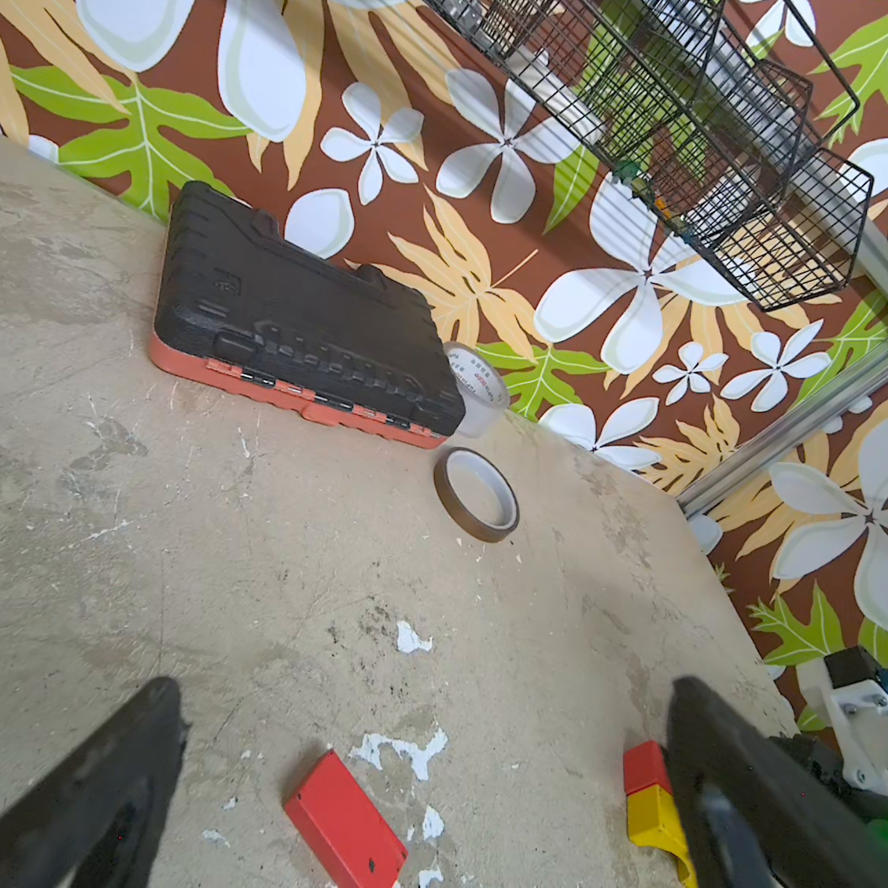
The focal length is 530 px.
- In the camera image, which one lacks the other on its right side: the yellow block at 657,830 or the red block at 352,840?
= the yellow block
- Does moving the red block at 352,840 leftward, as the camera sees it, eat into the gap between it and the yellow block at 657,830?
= no
